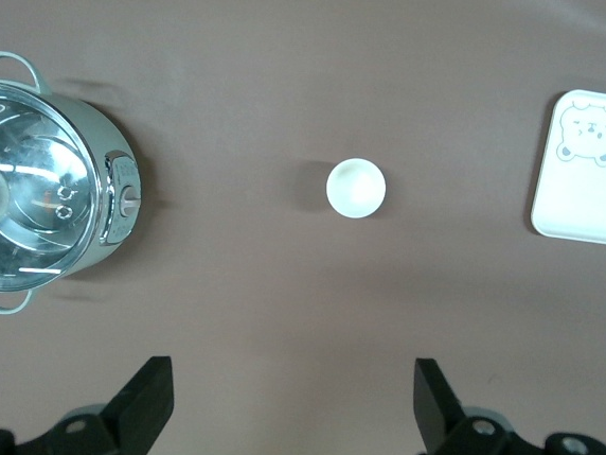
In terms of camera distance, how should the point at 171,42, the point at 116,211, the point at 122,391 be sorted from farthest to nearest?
the point at 171,42, the point at 116,211, the point at 122,391

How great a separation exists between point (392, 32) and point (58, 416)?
78.4 cm

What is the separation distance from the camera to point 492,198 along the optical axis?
618mm

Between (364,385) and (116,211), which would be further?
(364,385)

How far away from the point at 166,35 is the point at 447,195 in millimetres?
469

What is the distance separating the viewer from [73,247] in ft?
1.640

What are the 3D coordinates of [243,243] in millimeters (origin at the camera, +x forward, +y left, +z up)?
(627, 90, -24)

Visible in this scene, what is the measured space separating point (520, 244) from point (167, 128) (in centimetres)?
56.4

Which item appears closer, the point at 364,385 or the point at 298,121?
the point at 298,121

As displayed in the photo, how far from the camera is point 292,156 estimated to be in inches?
23.89

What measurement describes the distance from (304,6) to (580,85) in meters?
0.424

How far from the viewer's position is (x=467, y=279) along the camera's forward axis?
0.638 meters

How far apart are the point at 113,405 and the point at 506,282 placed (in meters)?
0.644

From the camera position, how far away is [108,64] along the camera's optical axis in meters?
0.584

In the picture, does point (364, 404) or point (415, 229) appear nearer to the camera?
point (415, 229)

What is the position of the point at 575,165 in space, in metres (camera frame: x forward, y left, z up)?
(0.606, -0.417, 0.094)

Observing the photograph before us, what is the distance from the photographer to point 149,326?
64.6 cm

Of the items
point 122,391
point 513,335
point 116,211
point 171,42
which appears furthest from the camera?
point 513,335

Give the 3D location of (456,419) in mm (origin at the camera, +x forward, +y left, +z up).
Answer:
(112, -43, -53)

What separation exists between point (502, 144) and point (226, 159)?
41.5 cm

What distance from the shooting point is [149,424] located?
0.135 m

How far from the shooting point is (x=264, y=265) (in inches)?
24.89

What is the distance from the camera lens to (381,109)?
59.7 centimetres
